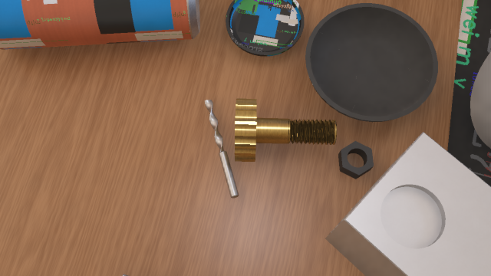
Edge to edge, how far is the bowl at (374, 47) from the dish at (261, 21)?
1.2 centimetres
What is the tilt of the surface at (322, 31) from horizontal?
66 deg
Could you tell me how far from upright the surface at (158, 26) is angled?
18 deg
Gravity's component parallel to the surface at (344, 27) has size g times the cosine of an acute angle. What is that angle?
43 deg
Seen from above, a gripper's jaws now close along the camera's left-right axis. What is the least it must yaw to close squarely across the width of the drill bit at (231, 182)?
16 deg
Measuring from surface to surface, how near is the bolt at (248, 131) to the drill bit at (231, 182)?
0.5 centimetres
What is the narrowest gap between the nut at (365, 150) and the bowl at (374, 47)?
1.3 centimetres
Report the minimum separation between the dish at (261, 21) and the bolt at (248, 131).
4.0 centimetres
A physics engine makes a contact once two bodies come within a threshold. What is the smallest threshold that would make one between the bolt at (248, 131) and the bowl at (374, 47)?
0.6 centimetres
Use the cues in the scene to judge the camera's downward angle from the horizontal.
71 deg
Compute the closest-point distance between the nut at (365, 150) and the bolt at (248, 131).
0.7 centimetres
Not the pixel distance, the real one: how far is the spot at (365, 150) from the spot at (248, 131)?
7.7 centimetres
